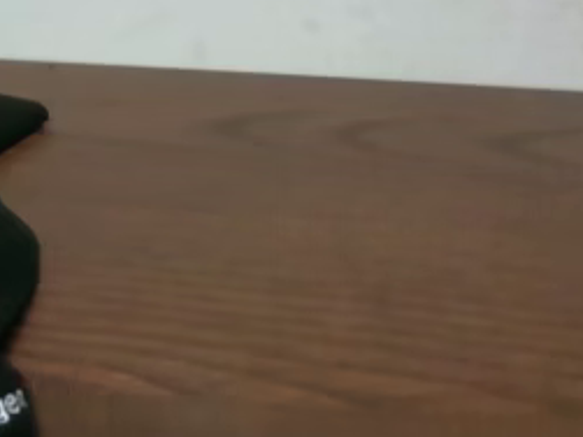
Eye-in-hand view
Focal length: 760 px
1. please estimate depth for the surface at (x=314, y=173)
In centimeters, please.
48.6 centimeters
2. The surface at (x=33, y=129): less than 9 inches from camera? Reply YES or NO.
NO
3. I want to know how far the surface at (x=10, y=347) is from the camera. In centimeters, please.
33.6 centimeters
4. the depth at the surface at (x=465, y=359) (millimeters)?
355 millimeters
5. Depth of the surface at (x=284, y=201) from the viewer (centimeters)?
45.7 centimeters
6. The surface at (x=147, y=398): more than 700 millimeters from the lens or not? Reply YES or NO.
NO
